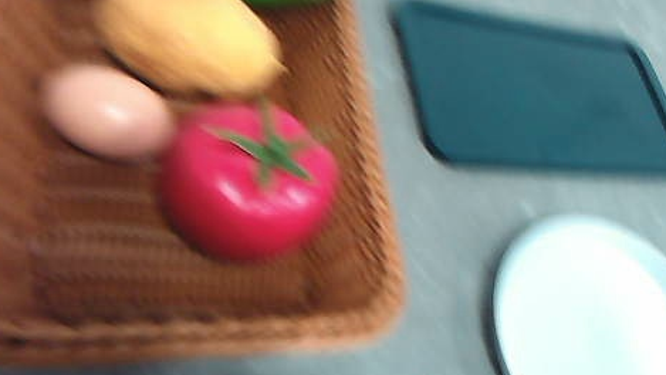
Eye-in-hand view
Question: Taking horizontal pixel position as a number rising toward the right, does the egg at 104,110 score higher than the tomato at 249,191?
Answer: No

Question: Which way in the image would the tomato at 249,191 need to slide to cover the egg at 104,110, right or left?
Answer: Left

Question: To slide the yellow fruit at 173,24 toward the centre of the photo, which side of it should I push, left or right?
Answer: Left

